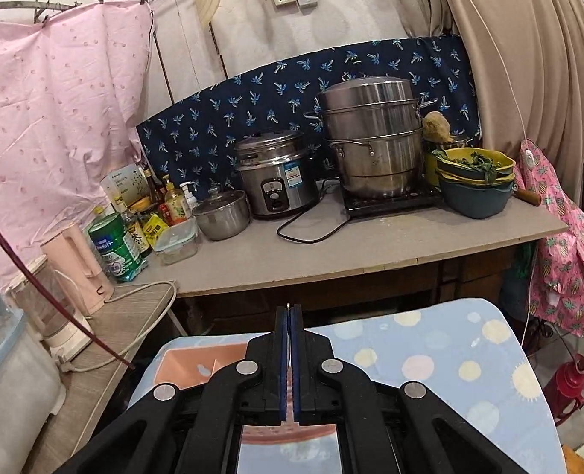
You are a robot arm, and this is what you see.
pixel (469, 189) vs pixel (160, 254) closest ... pixel (469, 189)
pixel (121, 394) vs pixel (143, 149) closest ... pixel (121, 394)
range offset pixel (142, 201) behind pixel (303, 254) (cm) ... 33.9
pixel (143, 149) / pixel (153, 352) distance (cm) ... 94.7
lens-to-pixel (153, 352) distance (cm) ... 52.1
